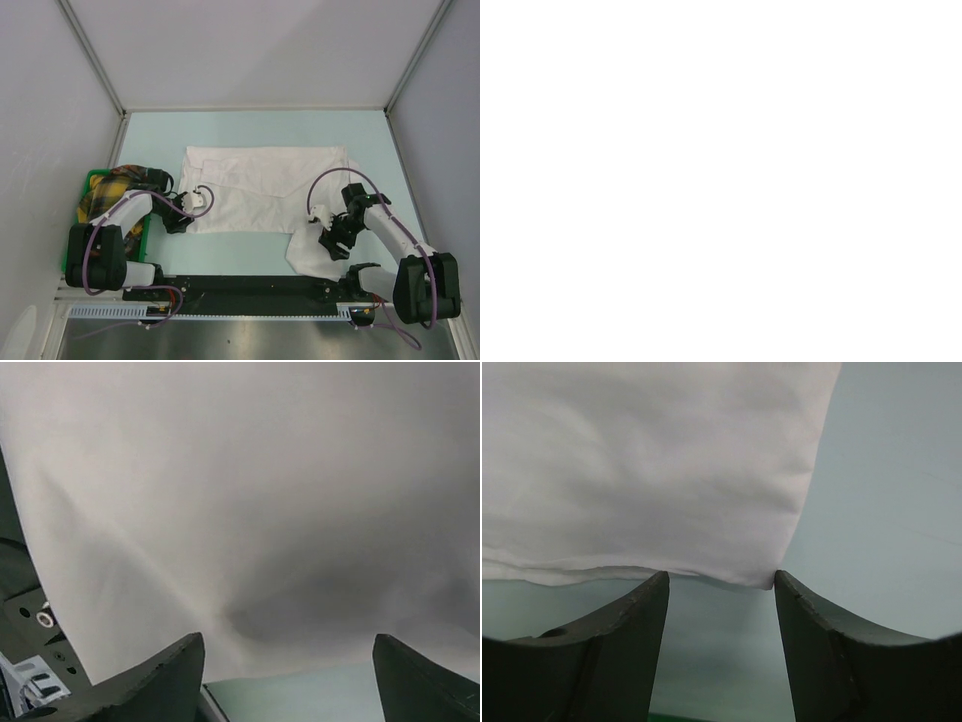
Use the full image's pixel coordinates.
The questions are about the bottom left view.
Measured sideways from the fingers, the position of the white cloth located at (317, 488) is 1.1 cm right.
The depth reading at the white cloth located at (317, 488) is 14.3 cm.
